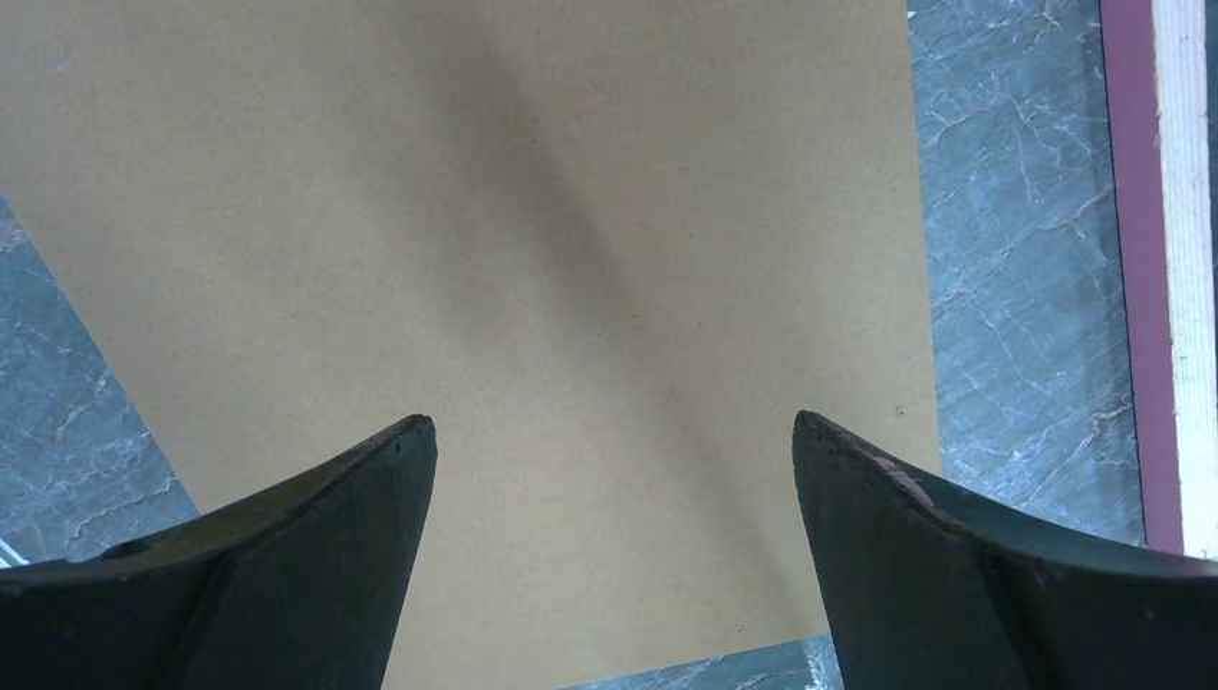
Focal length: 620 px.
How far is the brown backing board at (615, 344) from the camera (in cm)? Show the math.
Physical size ~ 31.4 cm
Edge pixels: (99, 344), (930, 344)
Size in pixels = 930 - 99 = 831 px
Depth = focal length * physical size / size in pixels = 620 * 31.4 / 831 = 23.4 cm
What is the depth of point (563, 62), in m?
0.20
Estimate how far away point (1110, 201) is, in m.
0.22
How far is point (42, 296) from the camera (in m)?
0.23
